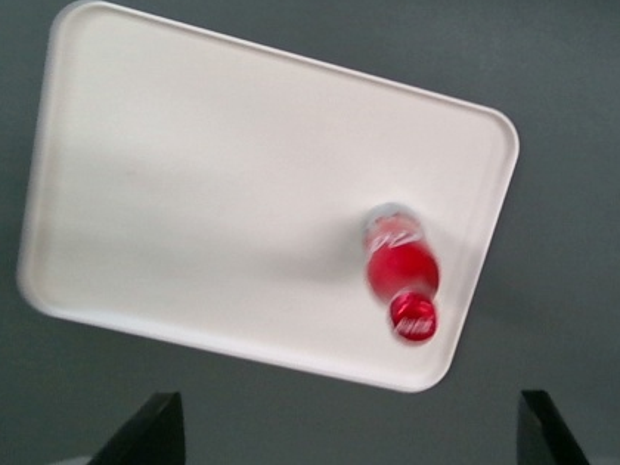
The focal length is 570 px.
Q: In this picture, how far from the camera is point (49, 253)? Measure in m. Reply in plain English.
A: The distance from the camera to point (49, 253) is 0.499 meters.
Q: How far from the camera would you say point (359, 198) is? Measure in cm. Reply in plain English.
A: The distance between the lens and point (359, 198) is 48.1 centimeters.
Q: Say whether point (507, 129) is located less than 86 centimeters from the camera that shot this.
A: Yes.
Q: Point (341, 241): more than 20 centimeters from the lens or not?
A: Yes.
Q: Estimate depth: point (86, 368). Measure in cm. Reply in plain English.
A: In camera coordinates, point (86, 368) has a depth of 52.7 centimeters.
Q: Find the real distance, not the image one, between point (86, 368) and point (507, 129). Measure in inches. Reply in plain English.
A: The straight-line distance between point (86, 368) and point (507, 129) is 16.5 inches.
